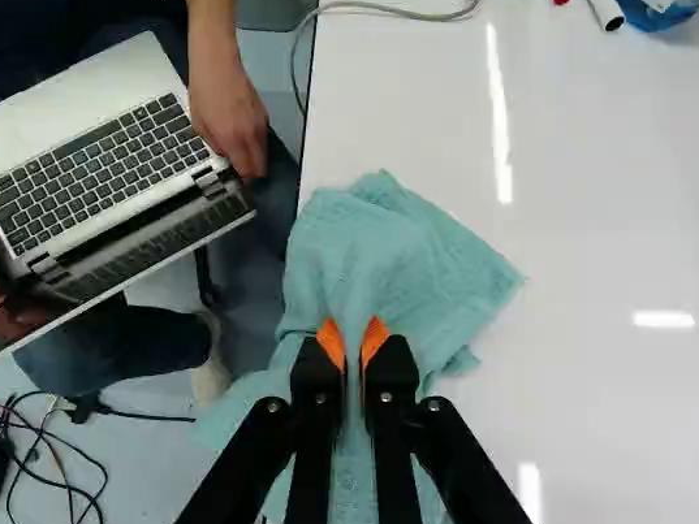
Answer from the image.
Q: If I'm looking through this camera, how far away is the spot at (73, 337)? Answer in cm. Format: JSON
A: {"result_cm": 39.6}
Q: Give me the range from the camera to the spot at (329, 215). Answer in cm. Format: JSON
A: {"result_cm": 18.7}
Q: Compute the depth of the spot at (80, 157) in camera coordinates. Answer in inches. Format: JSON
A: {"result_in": 16.0}
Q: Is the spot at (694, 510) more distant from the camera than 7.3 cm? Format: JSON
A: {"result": true}
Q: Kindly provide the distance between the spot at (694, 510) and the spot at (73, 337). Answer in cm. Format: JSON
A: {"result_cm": 62.5}
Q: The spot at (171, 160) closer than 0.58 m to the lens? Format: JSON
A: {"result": true}
